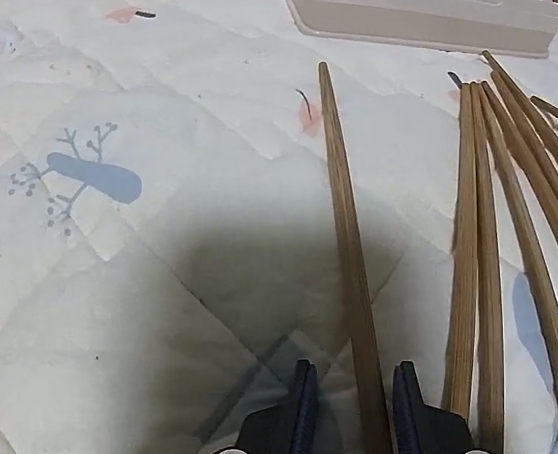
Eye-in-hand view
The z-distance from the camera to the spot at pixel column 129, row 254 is 14.6 cm.
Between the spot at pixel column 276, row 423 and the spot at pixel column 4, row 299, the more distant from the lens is the spot at pixel column 4, row 299.
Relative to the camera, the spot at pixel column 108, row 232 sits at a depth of 15.0 cm.
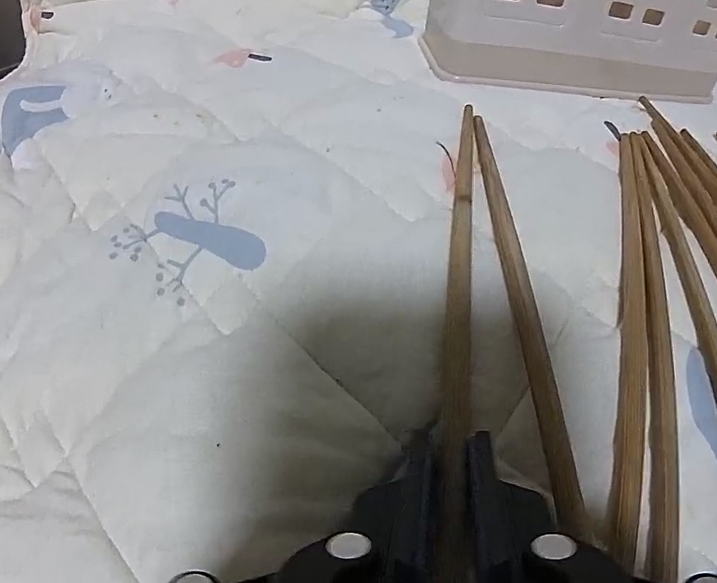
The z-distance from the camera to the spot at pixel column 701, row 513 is 10.8 cm.
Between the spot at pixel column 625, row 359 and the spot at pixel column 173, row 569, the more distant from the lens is the spot at pixel column 625, row 359.
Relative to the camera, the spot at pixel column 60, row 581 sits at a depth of 9.9 cm.
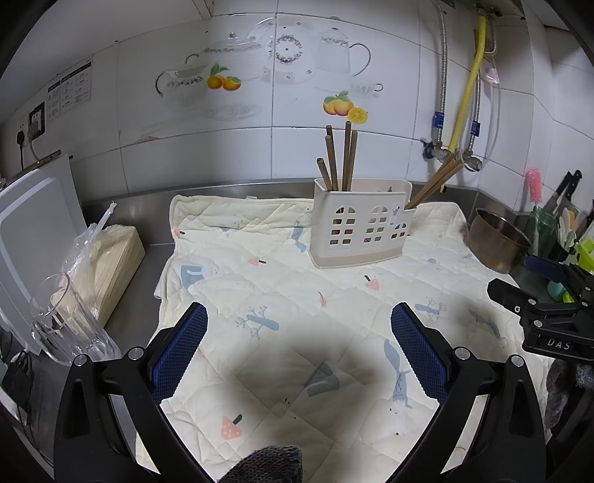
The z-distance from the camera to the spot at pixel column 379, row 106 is 41.1 cm.
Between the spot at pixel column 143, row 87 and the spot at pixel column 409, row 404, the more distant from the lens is the spot at pixel column 143, row 87.
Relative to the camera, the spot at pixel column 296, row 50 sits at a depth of 32.4 cm.
